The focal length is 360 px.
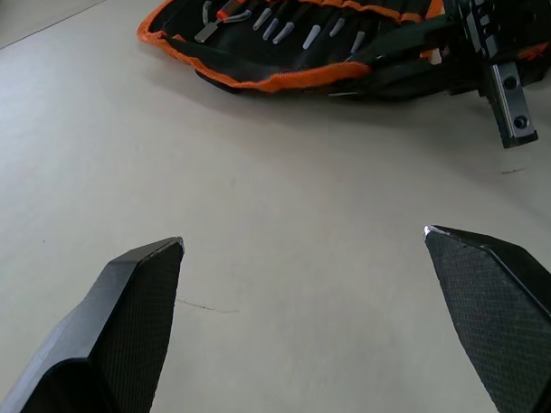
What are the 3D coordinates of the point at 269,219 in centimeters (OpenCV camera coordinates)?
(-0.3, 0.6, 16.4)

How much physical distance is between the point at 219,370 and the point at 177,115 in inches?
5.62

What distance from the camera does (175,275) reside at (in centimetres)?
9.4

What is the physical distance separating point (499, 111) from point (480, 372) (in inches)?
5.43

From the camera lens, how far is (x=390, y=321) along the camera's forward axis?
0.14 meters

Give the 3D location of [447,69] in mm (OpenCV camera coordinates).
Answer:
(89, -71, 185)

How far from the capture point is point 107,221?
0.16 meters

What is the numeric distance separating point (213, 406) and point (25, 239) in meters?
0.11

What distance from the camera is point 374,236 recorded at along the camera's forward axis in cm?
16.0

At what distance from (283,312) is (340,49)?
0.559 ft

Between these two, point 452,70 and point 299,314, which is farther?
point 452,70

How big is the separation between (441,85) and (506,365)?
0.16 metres

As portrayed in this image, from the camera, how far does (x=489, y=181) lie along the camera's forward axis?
17.6 cm

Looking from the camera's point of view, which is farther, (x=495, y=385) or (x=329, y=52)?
(x=329, y=52)

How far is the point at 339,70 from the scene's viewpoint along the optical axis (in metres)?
0.19

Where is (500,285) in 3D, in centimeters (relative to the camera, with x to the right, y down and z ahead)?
(4.4, 1.6, 7.0)

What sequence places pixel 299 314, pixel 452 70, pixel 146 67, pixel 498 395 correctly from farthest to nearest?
pixel 146 67, pixel 452 70, pixel 299 314, pixel 498 395

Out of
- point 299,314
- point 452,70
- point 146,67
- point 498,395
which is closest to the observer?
point 498,395

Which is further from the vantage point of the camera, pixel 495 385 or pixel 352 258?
pixel 352 258

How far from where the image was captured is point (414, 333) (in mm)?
131

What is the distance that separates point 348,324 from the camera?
5.31 inches

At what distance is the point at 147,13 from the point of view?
0.27 meters

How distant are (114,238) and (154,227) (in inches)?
0.70
